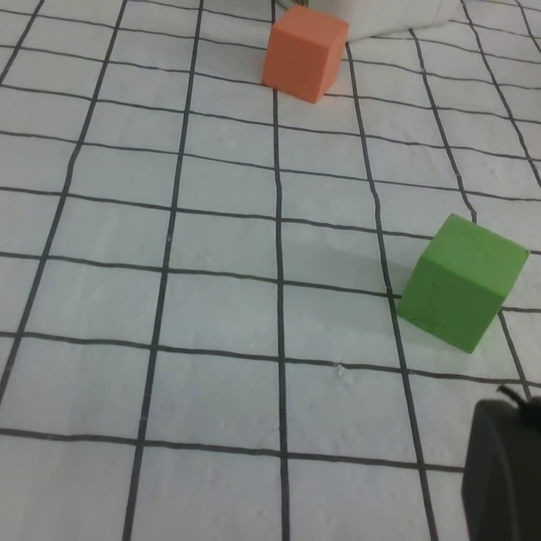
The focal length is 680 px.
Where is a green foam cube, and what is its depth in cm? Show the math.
Location: (463, 280)
Edge pixels: (433, 334), (489, 229)
Size in pixels = √((489 − 433)² + (334 − 229)²) = 119 px
True size ≈ 4.8 cm
Distance = focal length × true size / size in pixels = 680 × 4.8 / 119 = 27.4 cm
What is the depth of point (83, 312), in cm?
25.9
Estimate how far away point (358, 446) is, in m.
0.237
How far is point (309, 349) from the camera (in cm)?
26.3
